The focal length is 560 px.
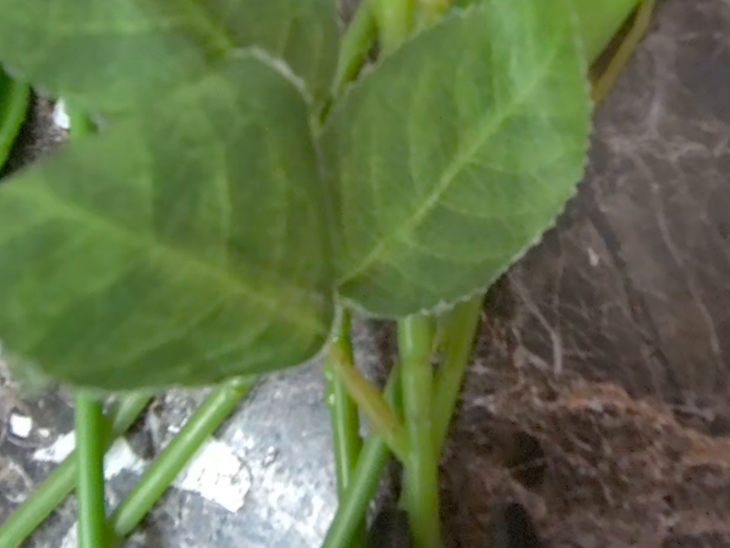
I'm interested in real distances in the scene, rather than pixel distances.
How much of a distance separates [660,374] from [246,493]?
0.279 feet

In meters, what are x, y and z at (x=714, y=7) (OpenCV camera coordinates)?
(0.064, -0.045, 0.090)

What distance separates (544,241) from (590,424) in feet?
0.107

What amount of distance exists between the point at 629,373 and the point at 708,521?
2.8 cm

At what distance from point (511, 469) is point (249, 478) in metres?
0.054

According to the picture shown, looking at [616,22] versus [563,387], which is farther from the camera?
[563,387]

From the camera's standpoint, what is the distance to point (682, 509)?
0.097m

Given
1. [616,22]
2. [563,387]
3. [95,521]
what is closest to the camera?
[616,22]

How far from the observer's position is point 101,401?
0.403 feet

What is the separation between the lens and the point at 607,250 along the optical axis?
9.8cm

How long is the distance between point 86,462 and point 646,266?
4.48 inches

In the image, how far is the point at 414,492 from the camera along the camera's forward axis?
96mm

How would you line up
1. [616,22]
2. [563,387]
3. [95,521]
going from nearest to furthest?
[616,22] → [563,387] → [95,521]

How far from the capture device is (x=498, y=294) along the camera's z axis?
0.342ft

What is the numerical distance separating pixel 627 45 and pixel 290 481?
103 millimetres

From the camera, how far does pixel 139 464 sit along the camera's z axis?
0.129m

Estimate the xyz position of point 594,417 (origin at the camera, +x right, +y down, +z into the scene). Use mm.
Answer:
(43, 25, 100)

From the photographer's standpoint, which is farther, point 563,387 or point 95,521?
point 95,521

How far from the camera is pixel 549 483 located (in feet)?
0.339

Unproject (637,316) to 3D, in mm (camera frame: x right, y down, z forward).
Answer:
(51, 7, 97)

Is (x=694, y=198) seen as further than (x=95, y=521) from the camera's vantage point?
No

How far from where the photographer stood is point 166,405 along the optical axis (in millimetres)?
126

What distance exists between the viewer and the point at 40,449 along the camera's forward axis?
136 mm
